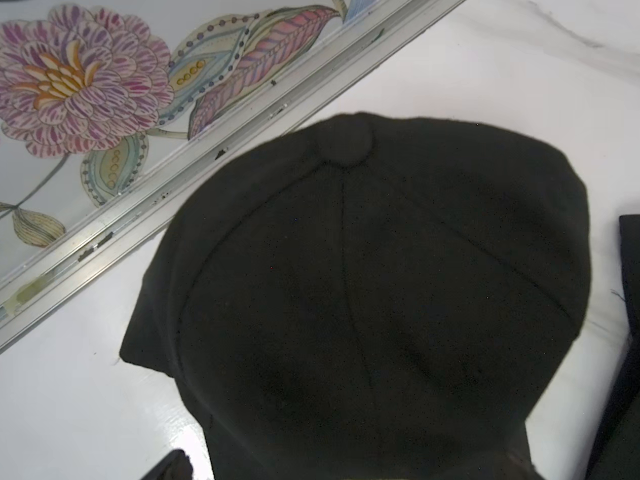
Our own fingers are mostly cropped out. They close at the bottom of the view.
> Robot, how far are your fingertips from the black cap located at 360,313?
4.1 cm, roughly.
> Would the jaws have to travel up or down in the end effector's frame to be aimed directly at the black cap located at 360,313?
Go up.
